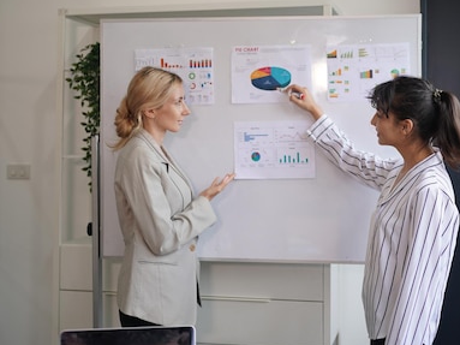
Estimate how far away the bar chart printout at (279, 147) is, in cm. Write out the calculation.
Opposite edges: (234, 150), (314, 150)
Physical span ≈ 33.0 cm
Apparent span = 314 - 234 = 80 px
Focal length ≈ 600 px
Depth = focal length * physical span / apparent span = 600 * 33.0 / 80 = 247.5 cm
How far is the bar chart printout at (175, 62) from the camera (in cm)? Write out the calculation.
Opposite edges: (135, 70), (214, 70)
Physical span ≈ 32.9 cm
Apparent span = 214 - 135 = 79 px
Depth = focal length * physical span / apparent span = 600 * 32.9 / 79 = 249.9 cm
